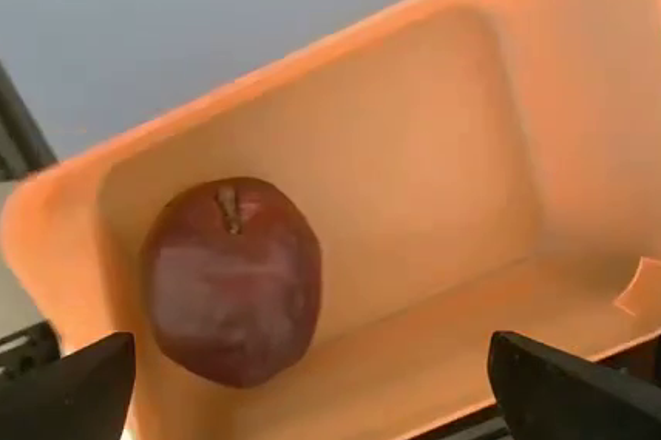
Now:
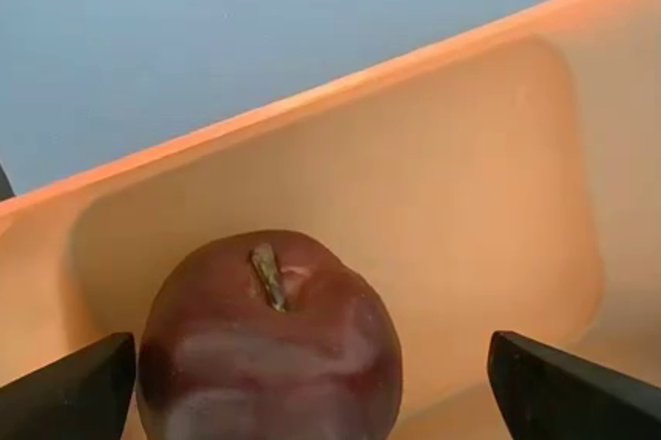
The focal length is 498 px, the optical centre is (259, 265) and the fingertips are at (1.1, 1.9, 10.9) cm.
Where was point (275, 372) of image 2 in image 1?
[228, 273]
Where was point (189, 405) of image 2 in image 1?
[170, 296]
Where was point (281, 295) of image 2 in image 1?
[237, 223]
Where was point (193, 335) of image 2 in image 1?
[172, 251]
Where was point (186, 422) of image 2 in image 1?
[169, 309]
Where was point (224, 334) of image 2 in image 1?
[194, 250]
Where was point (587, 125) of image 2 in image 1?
[513, 76]
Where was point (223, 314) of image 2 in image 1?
[193, 238]
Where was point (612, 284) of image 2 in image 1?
[550, 210]
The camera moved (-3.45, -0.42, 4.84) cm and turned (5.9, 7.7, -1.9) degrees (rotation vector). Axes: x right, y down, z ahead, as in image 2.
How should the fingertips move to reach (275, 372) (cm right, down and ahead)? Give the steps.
Match in image 1: (228, 273)
Lens distortion: small
Corrected for the turn = (228, 273) rotated by (-5.9, -7.7, 1.9) degrees = (158, 323)
Parallax in x = 158 - 275 = -117 px
Pixels from centre = 158 - 259 = -101 px
Depth = (focal length × move right - pixels from centre × move ahead) / parallax = (498 × (-3.45) - (-101) × 4.84) / (-117) = (-1718.1 - (-488.84)) / (-117) = -1229.26 / (-117) = 10.5 cm
Right of the camera = (x - centre x) × depth / focal length = (275 - 259) × 10.5 / 498 = 0.3 cm
Down from the camera = (y - centre y) × depth / focal length = (372 - 265) × 10.5 / 498 = 2.3 cm
From the fingertips = (right, down, depth) - fingertips = (0.3, 2.3, 10.5) - (1.1, 1.9, 10.9) = (-0.8, 0.4, -0.4) cm
Is that point where the fingertips would close? yes
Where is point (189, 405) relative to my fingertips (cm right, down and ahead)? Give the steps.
Match in image 1: (170, 296)
Lens distortion: small
Corrected for the turn = (170, 296) rotated by (-5.9, -7.7, 1.9) degrees = (95, 346)
Parallax in x = 95 - 189 = -94 px
Pixels from centre = 95 - 259 = -164 px
Depth = (focal length × move right - pixels from centre × move ahead) / parallax = (498 × (-3.45) - (-164) × 4.84) / (-94) = (-1718.1 - (-793.76)) / (-94) = -924.34 / (-94) = 9.8 cm
Right of the camera = (x - centre x) × depth / focal length = (189 - 259) × 9.8 / 498 = -1.4 cm
Down from the camera = (y - centre y) × depth / focal length = (405 - 265) × 9.8 / 498 = 2.8 cm
From the fingertips = (right, down, depth) - fingertips = (-1.4, 2.8, 9.8) - (1.1, 1.9, 10.9) = (-2.5, 0.9, -1.1) cm
Is that point where the fingertips would close? maybe
